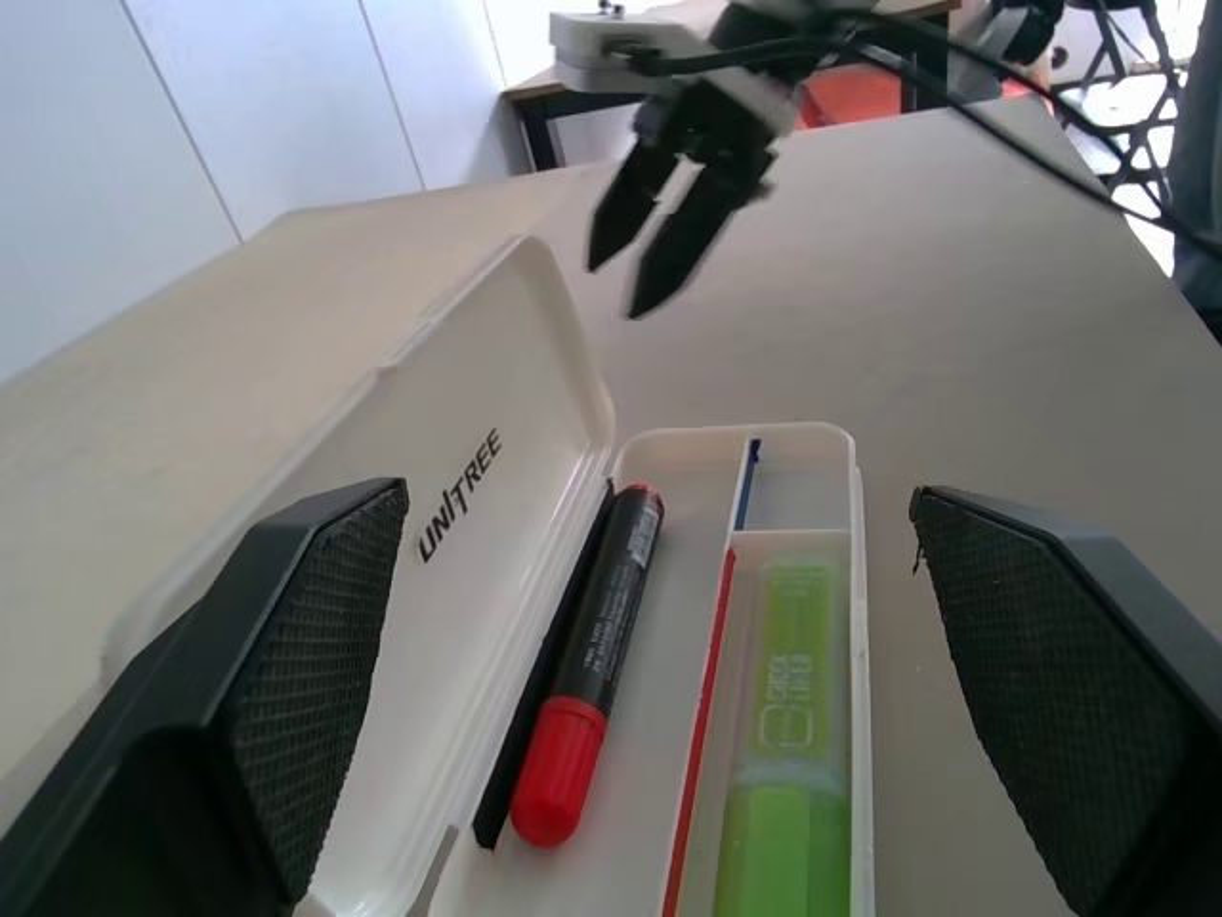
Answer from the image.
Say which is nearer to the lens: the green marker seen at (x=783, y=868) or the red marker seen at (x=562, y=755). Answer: The green marker.
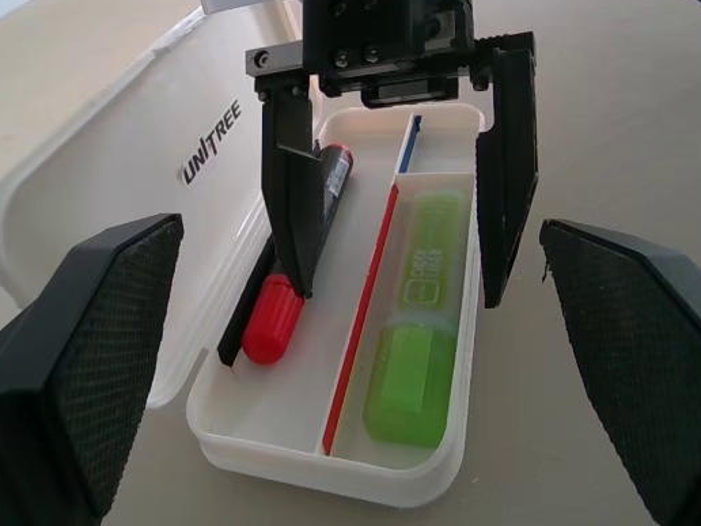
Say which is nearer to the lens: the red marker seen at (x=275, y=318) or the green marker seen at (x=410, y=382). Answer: The green marker.
